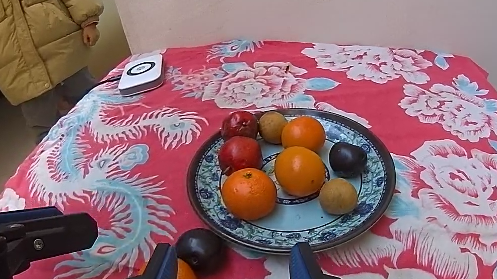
(1) Width of the orange at column 249, row 192 please.
Solution: Around 3.3 cm, I'd say.
(2) Can you tell me whether the orange at column 249, row 192 or the child at column 31, row 11 is closer to the camera?
Solution: The orange is closest.
(3) How far away from the viewer does the blue patterned plate sit?
Solution: Somewhere near 19.4 cm.
